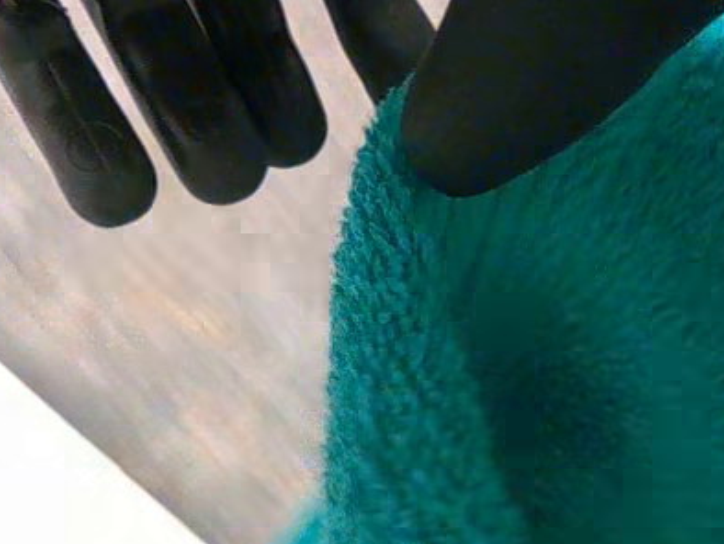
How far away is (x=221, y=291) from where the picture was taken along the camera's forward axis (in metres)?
0.461

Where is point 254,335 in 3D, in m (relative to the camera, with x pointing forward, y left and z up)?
(0.466, 0.070, -0.040)

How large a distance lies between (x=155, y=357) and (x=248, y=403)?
67mm

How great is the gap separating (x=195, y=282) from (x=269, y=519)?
0.161m

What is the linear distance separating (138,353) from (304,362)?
0.106m

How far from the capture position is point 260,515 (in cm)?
47.8

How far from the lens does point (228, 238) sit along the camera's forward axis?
0.458 m

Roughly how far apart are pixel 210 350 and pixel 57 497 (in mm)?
127

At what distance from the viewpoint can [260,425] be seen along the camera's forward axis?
0.472 m

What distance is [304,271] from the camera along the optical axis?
0.465 metres

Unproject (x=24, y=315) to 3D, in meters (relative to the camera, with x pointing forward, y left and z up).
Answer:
(0.449, 0.216, -0.028)

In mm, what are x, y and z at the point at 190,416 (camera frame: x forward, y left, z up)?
(467, 111, -93)

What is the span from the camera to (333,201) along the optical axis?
463 mm

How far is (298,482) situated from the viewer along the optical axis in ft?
1.569

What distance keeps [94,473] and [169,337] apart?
9.6 cm

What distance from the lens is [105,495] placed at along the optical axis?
1.471ft

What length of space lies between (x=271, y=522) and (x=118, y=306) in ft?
0.564

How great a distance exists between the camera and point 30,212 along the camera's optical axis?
44.3 centimetres
